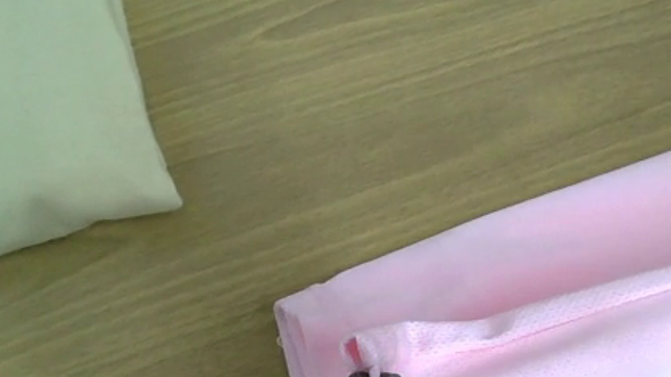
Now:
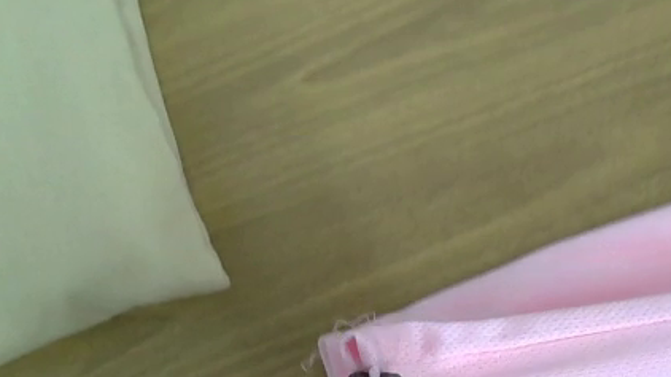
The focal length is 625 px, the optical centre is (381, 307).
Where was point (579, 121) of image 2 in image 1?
[507, 86]
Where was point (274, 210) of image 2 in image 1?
[228, 148]
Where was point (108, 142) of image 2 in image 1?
[77, 65]
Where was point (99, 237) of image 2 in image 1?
[62, 149]
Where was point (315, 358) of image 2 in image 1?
[259, 282]
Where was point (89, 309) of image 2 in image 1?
[48, 217]
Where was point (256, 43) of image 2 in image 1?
[221, 0]
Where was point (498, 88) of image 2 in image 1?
[437, 53]
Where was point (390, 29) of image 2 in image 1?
out of view
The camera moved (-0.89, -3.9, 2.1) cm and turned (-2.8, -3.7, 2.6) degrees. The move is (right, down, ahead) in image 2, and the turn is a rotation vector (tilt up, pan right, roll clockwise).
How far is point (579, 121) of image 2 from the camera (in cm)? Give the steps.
Match in image 1: (507, 86)
Lens distortion: small
Without the rotation = (507, 86) rotated by (2.8, 3.7, -2.6) degrees = (541, 41)
Disparity in y = 41 - 121 = -80 px
Pixels from centre = 41 - 307 = -266 px
Depth = (focal length * move down - pixels from centre * move ahead) / disparity = (625 * (-3.9) - (-266) * 2.1) / (-80) = (-2437.5 - (-558.6)) / (-80) = -1878.9 / (-80) = 23.5 cm
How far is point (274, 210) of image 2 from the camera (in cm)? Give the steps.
Match in image 1: (228, 148)
Lens distortion: small
Without the rotation = (228, 148) rotated by (2.8, 3.7, -2.6) degrees = (261, 124)
Disparity in y = 124 - 210 = -86 px
Pixels from centre = 124 - 307 = -183 px
Depth = (focal length * move down - pixels from centre * move ahead) / disparity = (625 * (-3.9) - (-183) * 2.1) / (-86) = (-2437.5 - (-384.3)) / (-86) = -2053.2 / (-86) = 23.9 cm
